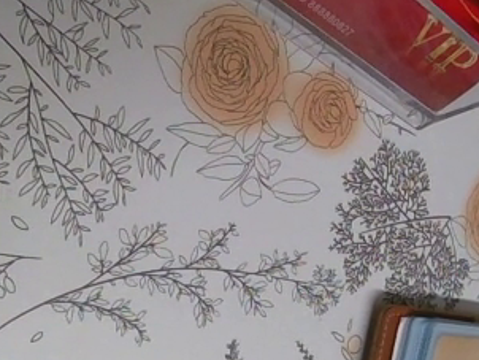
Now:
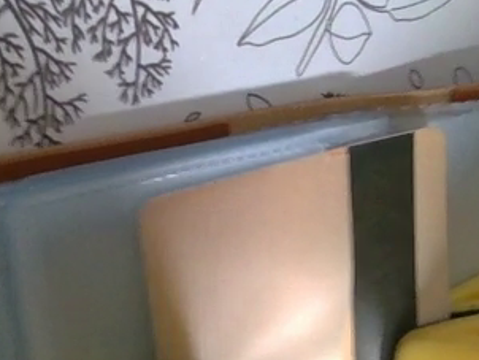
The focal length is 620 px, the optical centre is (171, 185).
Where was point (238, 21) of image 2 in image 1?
[478, 290]
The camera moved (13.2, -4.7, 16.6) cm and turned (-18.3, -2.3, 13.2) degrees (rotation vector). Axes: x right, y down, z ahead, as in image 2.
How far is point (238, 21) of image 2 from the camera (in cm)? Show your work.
Same point in image 1: (478, 290)
Lens distortion: small
Corrected for the turn = (478, 290) rotated by (18.3, 2.3, -13.2) degrees = (508, 13)
Parallax in x = 508 - 238 = 270 px
Pixels from centre = 508 - 171 = 337 px
Depth = (focal length * move right - pixels from centre * move ahead) / parallax = (620 * 13.2 - 337 * 16.6) / 270 = (8184 - 5594.2) / 270 = 2589.8 / 270 = 9.6 cm
